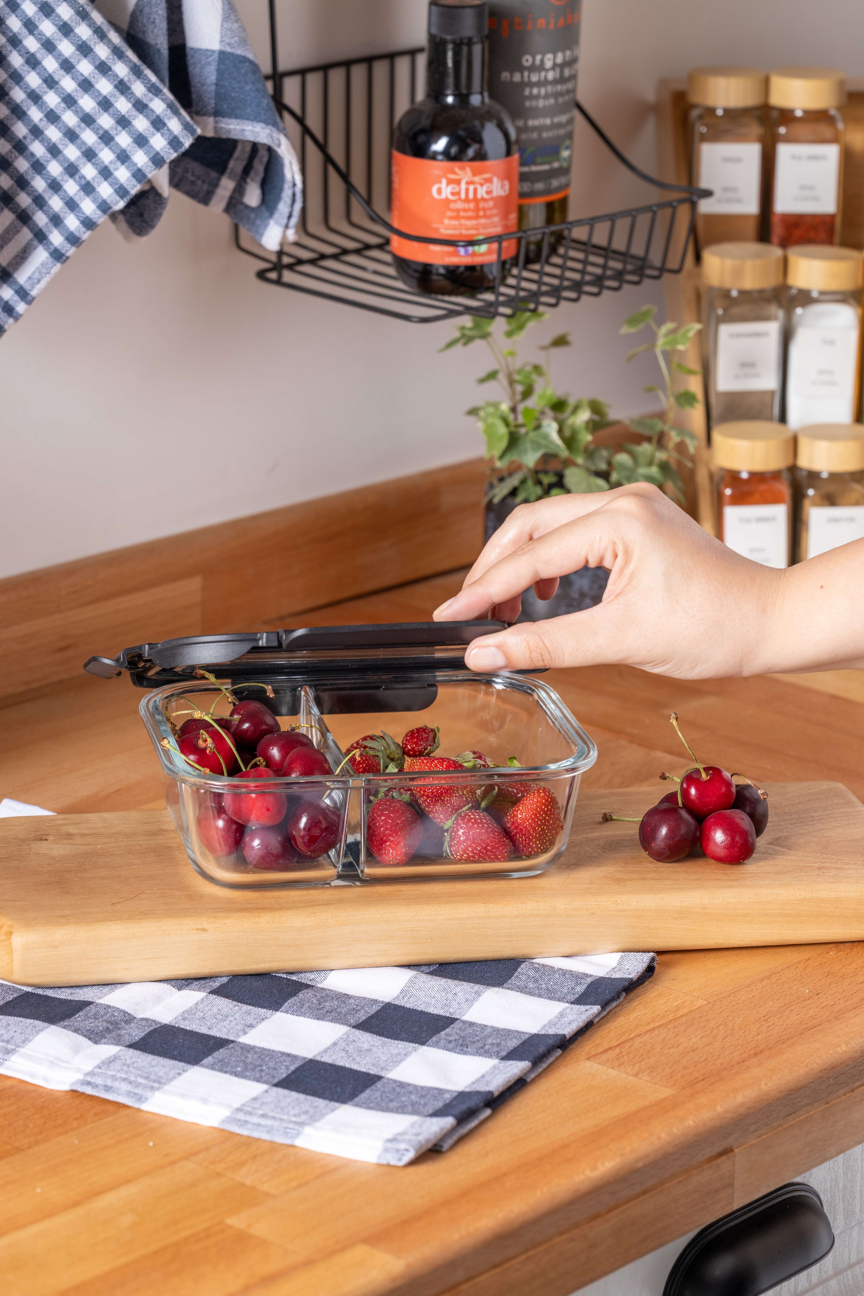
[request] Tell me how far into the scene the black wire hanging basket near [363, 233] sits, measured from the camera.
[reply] It's about 1.266 m away.
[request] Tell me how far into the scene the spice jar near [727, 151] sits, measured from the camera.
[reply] It's about 1.334 m away.
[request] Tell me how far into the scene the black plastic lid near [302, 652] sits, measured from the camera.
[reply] It's about 1.017 m away.
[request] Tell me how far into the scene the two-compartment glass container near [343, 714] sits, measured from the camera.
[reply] It's about 1.013 m away.
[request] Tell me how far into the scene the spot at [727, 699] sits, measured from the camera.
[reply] It's about 1.201 m away.
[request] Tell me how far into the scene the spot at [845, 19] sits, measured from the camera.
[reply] It's about 1.457 m away.
